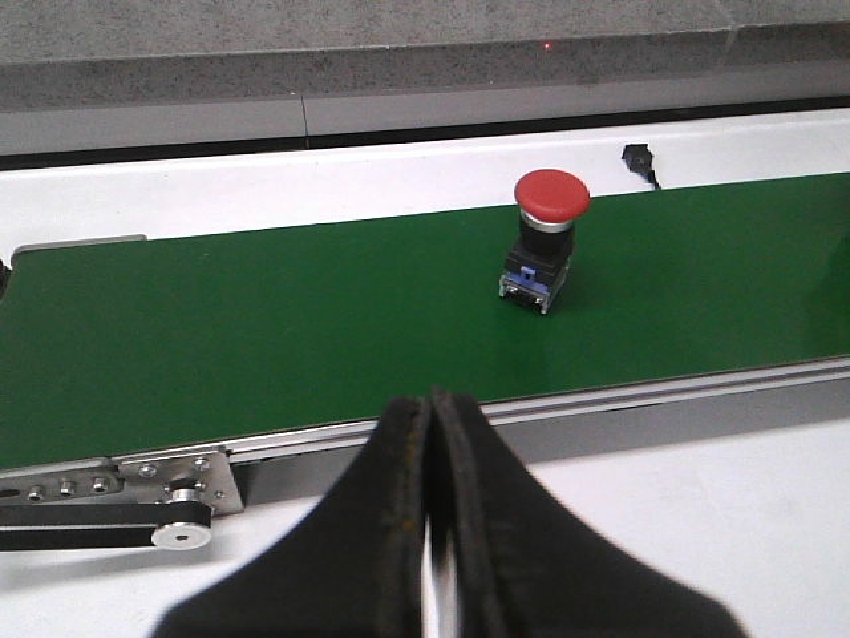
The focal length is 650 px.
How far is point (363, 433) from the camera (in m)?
0.329
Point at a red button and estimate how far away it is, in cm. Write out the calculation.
Position in the image: (553, 196)
Edge pixels: (515, 196), (589, 196)
Span in pixels = 589 - 515 = 74 px
Actual span ≈ 3.4 cm
Distance = focal length * actual span / span in pixels = 650 * 3.4 / 74 = 29.9 cm
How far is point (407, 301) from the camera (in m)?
0.375
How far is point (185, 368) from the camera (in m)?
0.341
